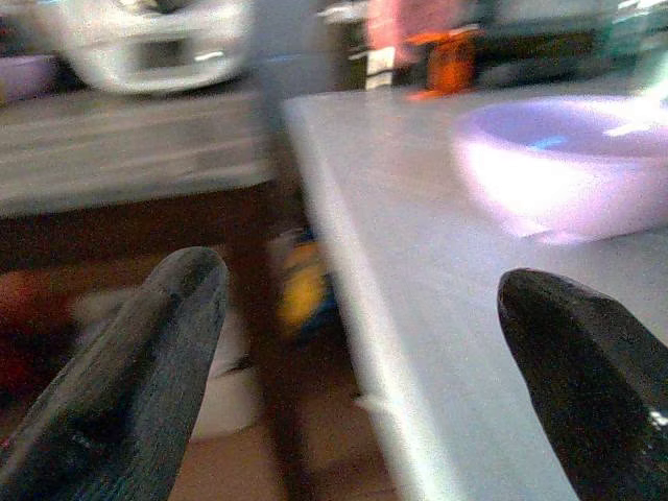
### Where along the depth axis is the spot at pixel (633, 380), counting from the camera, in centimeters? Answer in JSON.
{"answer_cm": 6.1}

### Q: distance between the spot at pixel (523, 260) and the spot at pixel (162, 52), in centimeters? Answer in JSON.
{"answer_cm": 69.0}

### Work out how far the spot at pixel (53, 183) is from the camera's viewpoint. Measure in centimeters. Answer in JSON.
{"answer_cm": 39.2}

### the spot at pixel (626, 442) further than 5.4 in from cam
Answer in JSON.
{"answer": false}

